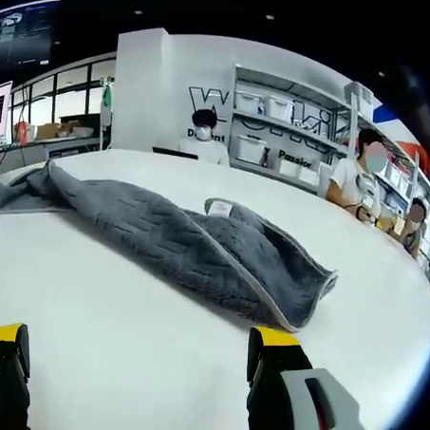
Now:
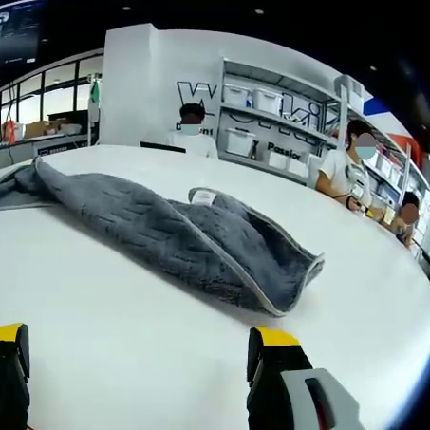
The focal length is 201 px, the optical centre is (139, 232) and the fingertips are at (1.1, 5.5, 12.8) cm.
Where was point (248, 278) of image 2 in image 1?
[263, 293]
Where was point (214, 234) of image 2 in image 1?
[230, 247]
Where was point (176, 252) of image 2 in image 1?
[193, 266]
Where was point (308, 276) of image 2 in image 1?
[322, 292]
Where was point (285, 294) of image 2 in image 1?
[298, 308]
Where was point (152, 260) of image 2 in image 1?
[169, 273]
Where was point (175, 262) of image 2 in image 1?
[192, 275]
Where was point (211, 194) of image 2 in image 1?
[227, 205]
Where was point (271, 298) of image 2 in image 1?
[285, 313]
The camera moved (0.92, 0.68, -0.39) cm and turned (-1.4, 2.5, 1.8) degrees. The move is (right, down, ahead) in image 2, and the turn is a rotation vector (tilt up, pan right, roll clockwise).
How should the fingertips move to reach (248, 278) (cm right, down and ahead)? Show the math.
In image 1: (263, 293)
Lens distortion: too large to triangulate
Estimated depth ≈ 15.3 cm
Right of the camera ≈ 9.5 cm
Down from the camera ≈ 4.0 cm
Offset = (right, down, depth) − fingertips = (9.5, 4.0, 15.3) − (1.1, 5.5, 12.8) = (8.4, -1.5, 2.5) cm
Would the fingertips close on that exact spot? no
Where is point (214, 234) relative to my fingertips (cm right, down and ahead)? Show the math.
In image 1: (230, 247)
Lens distortion: small
With the camera's turn undone = (230, 247) rotated by (1.4, -2.5, -1.8) degrees = (220, 239)
Shift in x = 220 − 214 = 6 px, too small to triangulate
Estimated depth ≈ 21.7 cm
Right of the camera ≈ 8.5 cm
Down from the camera ≈ 0.2 cm
Offset = (right, down, depth) − fingertips = (8.5, 0.2, 21.7) − (1.1, 5.5, 12.8) = (7.4, -5.3, 8.9) cm
Would the fingertips close on that exact spot? no
